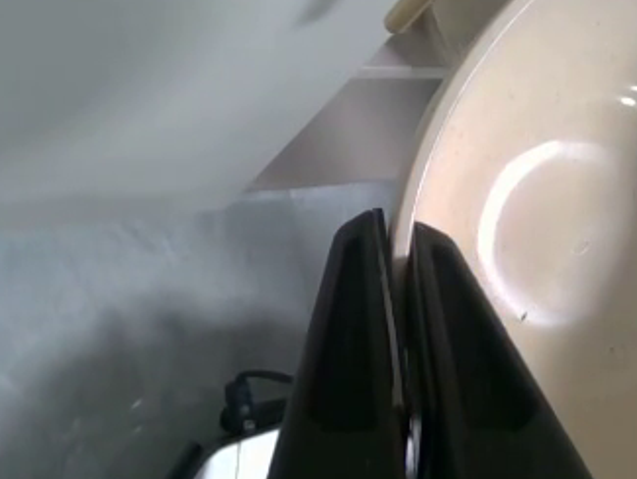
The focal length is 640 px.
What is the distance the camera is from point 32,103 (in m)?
0.36

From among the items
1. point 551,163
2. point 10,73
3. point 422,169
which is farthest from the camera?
point 10,73

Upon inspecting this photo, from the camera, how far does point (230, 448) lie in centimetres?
53.7

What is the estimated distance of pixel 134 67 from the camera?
13.70 inches

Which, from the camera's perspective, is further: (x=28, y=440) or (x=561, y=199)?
(x=28, y=440)

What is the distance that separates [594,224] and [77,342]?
2.149ft

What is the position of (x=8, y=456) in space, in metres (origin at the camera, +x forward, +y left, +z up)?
(0.680, 0.329, -0.231)

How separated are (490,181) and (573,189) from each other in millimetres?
26

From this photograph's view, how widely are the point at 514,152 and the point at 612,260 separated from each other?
0.04 m

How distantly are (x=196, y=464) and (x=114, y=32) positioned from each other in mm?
367

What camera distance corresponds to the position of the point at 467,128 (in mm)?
141

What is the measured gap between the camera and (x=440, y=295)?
0.10m

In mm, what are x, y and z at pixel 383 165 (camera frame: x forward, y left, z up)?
(827, -86, 95)

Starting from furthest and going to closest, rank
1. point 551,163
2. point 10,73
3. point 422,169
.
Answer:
point 10,73, point 551,163, point 422,169

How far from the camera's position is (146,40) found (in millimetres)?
319

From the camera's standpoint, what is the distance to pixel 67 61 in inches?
12.85

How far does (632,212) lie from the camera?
0.17m

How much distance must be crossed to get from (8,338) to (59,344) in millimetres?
51

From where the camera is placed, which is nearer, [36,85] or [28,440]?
[36,85]

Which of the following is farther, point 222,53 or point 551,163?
point 222,53

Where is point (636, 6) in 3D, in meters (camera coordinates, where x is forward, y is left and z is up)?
(0.138, -0.070, 0.051)

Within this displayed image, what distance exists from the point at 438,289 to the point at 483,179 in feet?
0.20

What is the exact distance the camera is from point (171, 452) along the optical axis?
748 millimetres
